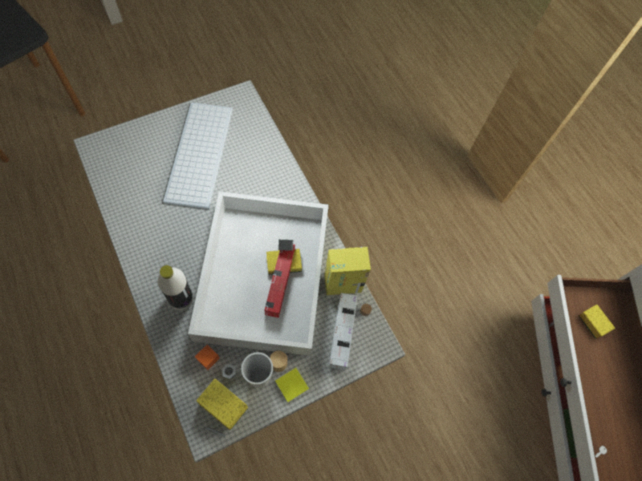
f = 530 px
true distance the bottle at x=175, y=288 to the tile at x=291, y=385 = 37 centimetres
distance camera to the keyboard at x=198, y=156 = 157 centimetres
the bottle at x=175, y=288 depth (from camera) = 126 centimetres
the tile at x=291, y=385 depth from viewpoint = 131 centimetres
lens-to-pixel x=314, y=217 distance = 151 centimetres
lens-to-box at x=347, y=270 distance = 128 centimetres
